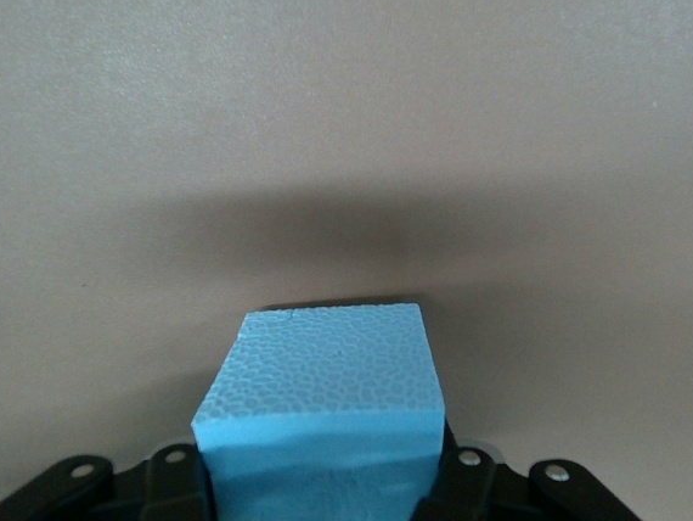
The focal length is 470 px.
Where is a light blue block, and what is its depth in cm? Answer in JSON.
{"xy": [319, 424], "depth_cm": 11.4}
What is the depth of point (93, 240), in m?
0.164
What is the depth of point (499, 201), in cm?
17.5
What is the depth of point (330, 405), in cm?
11.6
